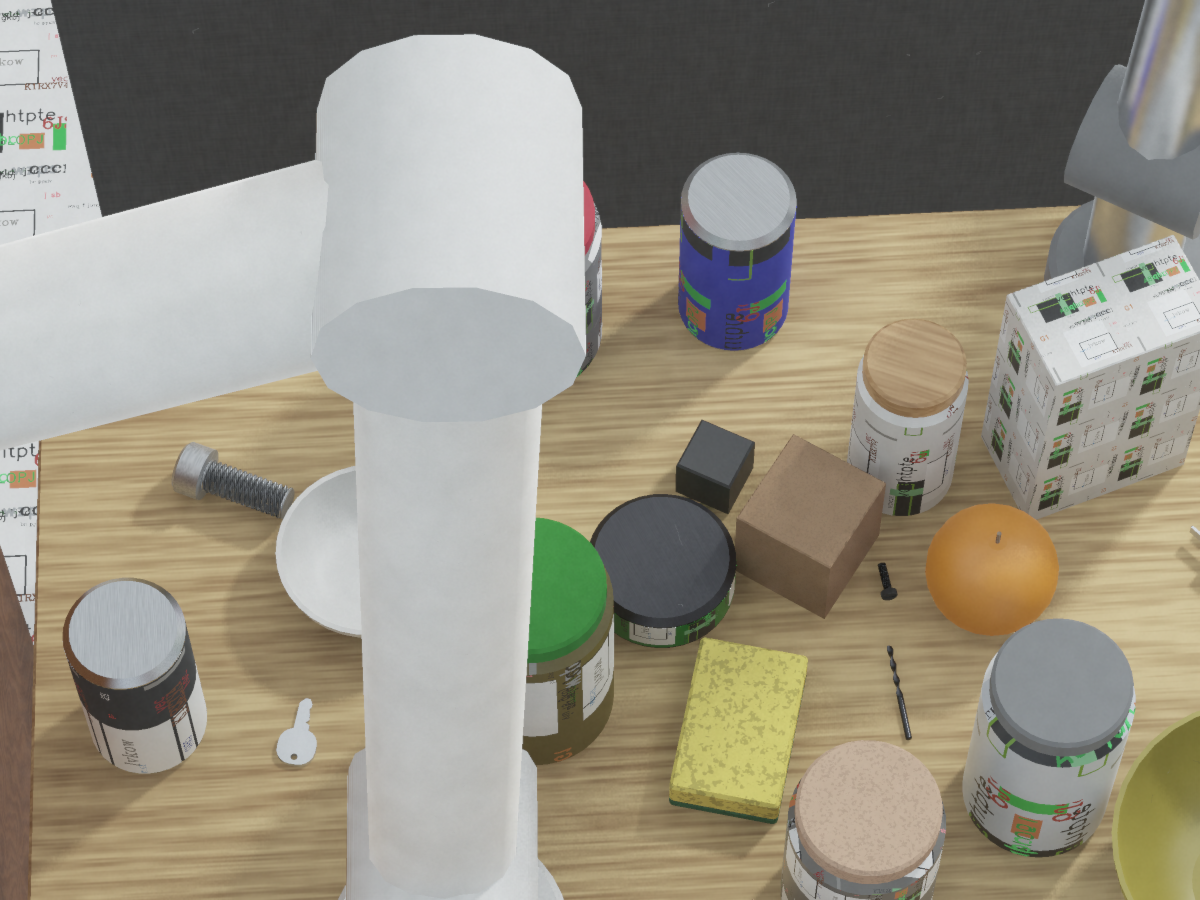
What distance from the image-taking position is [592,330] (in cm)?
211.2

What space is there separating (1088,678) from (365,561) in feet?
1.689

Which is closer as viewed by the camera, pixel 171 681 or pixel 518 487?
pixel 518 487

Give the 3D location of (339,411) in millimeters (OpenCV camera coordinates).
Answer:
(-154, -23, 2133)

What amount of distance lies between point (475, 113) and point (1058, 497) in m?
0.868

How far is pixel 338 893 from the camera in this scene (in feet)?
6.525

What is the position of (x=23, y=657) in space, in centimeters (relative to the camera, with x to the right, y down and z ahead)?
(-41.9, 15.1, 262.8)

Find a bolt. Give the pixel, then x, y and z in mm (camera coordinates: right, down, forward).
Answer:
(886, 583), at (164, 76, 2070)

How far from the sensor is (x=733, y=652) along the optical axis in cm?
203.0

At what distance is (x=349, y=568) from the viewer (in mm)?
2080

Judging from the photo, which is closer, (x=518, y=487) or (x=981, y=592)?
(x=518, y=487)

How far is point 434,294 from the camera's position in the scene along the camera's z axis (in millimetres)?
1253

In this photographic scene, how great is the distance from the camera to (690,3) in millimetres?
2406

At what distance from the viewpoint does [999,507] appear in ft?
6.670

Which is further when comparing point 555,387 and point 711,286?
point 711,286

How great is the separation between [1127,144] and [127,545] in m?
0.615

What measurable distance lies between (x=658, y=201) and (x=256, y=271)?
1337 millimetres

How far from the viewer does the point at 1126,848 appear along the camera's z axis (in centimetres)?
196.0
